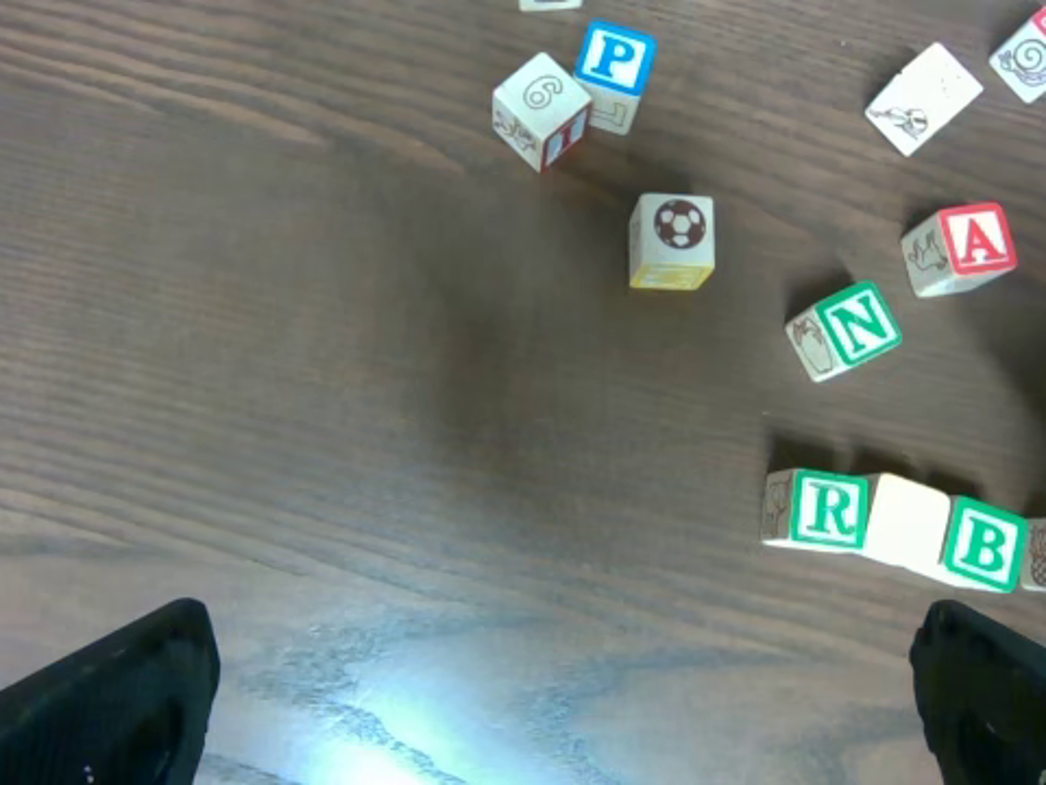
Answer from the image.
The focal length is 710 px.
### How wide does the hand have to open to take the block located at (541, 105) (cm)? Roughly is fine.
4 centimeters

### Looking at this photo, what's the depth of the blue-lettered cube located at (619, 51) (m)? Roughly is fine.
0.30 meters

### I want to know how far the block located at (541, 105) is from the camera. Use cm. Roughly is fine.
29 centimeters

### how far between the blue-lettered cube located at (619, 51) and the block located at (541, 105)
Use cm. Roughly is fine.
4 centimeters

